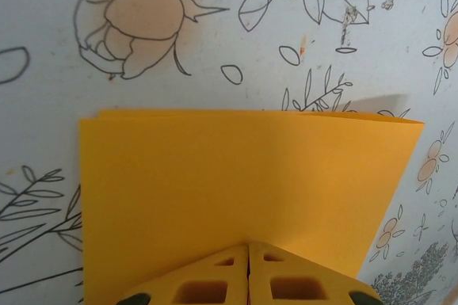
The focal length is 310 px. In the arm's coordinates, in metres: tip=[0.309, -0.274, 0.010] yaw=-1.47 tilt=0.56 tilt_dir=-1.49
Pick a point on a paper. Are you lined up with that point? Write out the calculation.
Paper: pixel (183, 188)
Going straight down, the gripper lands at: (246, 256)
Gap right in the image ≈ -0.018 m
Gap up in the image ≈ 0.033 m
Image right, in the arm's axes = (cos(yaw), sin(yaw)) = (cos(-1.47), sin(-1.47)) = (0.101, -0.995)
Image up, in the arm's axes = (-sin(yaw), cos(yaw)) = (0.995, 0.101)
Move = gap right × image right + gap up × image up = -0.018 × (0.101, -0.995) + 0.033 × (0.995, 0.101) = (0.031, 0.021) m
Goal = tip + move = (0.309, -0.274) + (0.031, 0.021) = (0.340, -0.253) m
Distance to move = √(0.031² + 0.021²) = 0.037 m
Lined up (within 0.02 m)? 0.037 ≥ 0.02, so no
